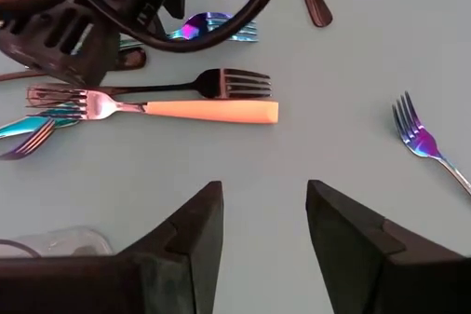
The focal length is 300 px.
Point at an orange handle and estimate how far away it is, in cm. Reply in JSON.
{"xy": [236, 111], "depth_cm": 25.7}
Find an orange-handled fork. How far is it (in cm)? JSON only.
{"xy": [96, 106], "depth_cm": 25.4}
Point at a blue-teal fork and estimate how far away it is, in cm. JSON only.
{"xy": [416, 137], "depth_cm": 28.0}
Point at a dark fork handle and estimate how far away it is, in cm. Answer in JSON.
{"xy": [321, 15], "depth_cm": 28.3}
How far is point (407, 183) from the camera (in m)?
0.279
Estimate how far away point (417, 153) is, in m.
0.280
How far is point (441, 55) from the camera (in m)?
0.293
